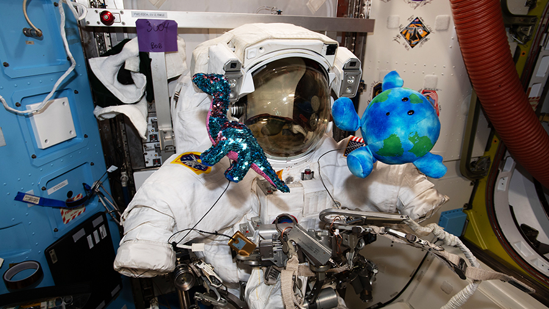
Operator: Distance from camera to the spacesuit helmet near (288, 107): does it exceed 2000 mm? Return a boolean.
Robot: false
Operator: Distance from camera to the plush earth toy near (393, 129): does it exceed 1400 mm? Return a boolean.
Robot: false
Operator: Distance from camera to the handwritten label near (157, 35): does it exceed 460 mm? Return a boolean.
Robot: true
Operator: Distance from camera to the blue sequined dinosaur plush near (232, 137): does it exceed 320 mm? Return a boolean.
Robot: true
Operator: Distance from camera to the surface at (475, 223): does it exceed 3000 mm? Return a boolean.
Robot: false
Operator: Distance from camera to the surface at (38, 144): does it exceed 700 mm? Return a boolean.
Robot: true
